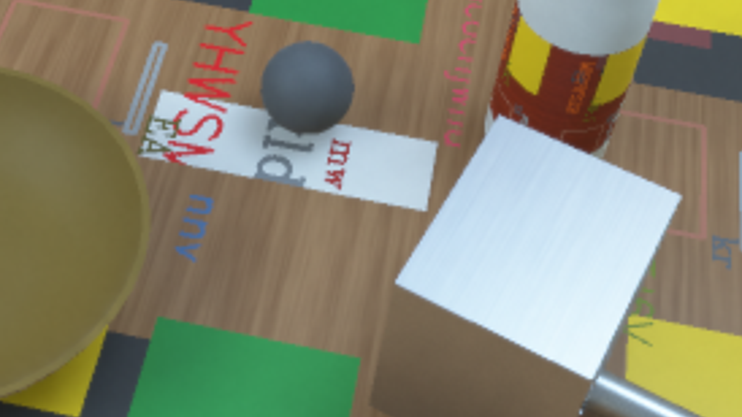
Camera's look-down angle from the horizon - 52 degrees
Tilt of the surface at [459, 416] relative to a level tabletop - 90 degrees
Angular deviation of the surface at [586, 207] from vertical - 90 degrees
